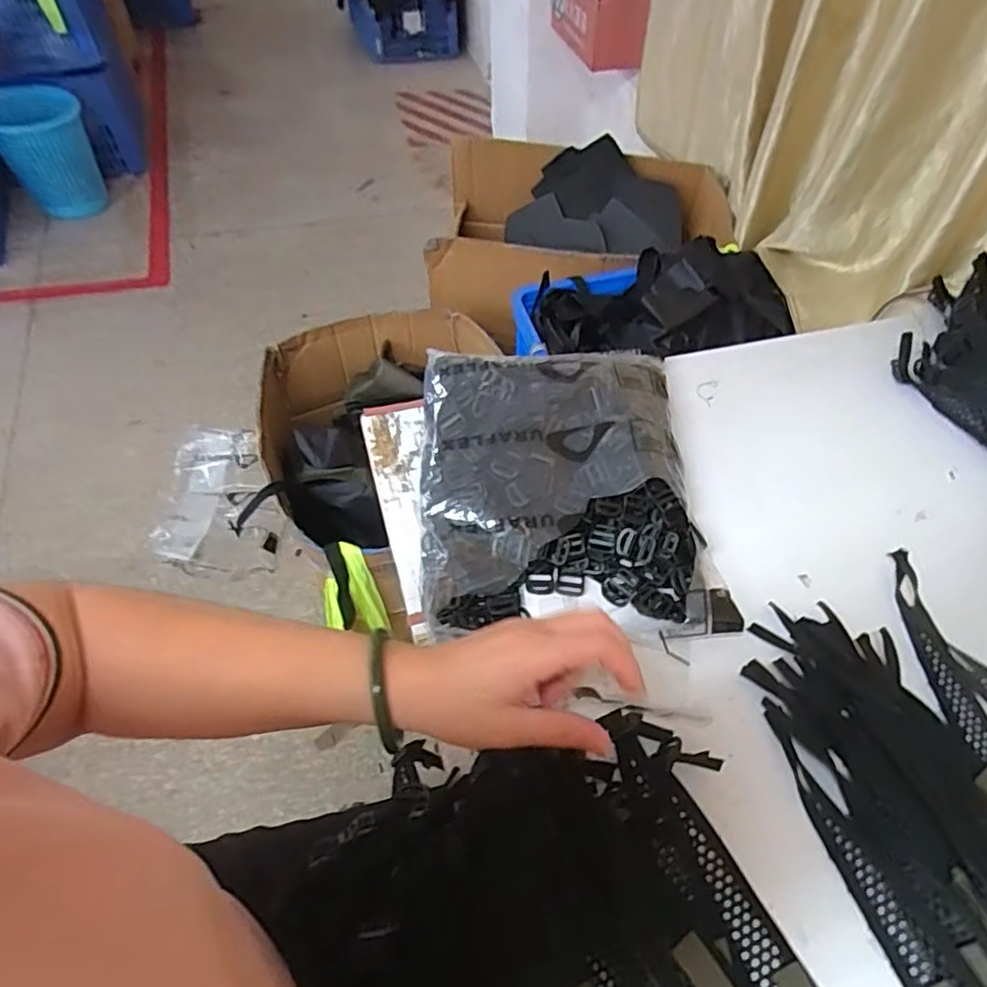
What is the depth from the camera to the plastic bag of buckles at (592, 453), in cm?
62.6
